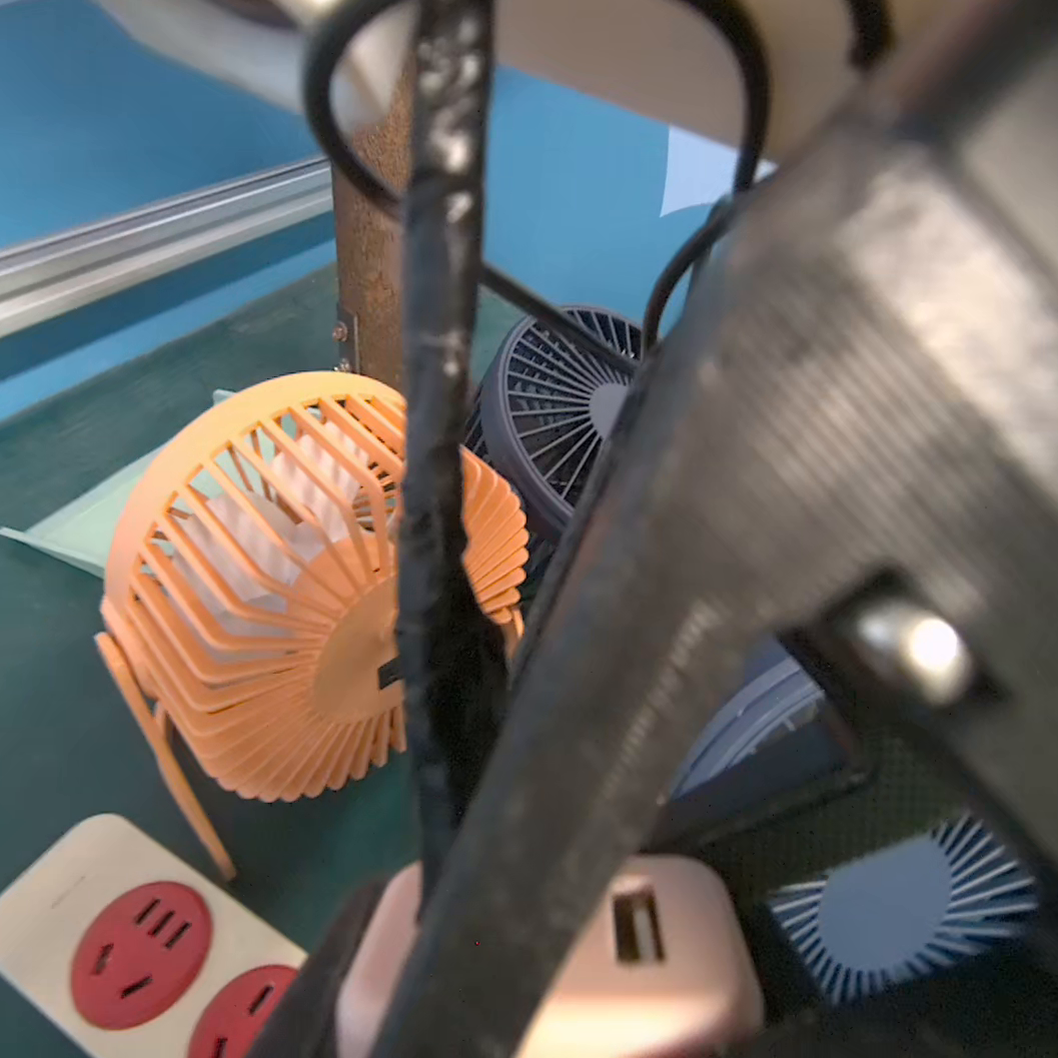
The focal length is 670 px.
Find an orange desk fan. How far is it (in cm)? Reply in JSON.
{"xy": [246, 648], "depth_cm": 17.9}
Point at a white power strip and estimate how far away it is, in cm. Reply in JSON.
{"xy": [32, 927], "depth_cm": 20.4}
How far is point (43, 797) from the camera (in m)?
0.233
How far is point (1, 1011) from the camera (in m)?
0.192
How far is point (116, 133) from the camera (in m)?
0.391
